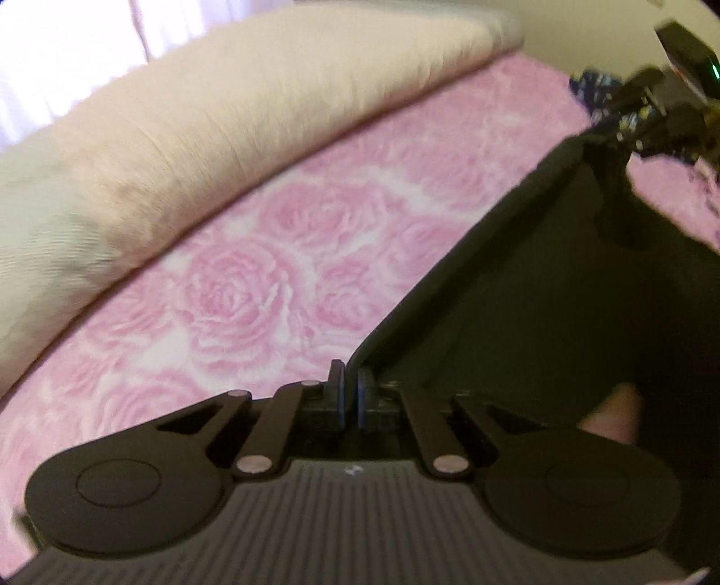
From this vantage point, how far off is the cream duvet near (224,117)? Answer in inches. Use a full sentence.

Relative to the camera, the cream duvet near (224,117) sits at a depth of 11.0 in.

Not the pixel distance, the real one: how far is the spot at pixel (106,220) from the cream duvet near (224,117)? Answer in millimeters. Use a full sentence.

distance from the spot at pixel (106,220) to the cream duvet near (224,117) is roughly 146 mm

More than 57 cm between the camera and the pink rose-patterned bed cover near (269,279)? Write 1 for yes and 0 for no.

0

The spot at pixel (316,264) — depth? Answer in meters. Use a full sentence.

The depth of the spot at pixel (316,264) is 0.269 m.

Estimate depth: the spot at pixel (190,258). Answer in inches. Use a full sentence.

The camera is separated from the spot at pixel (190,258) by 11.1 in.

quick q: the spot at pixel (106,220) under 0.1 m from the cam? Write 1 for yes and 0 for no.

0

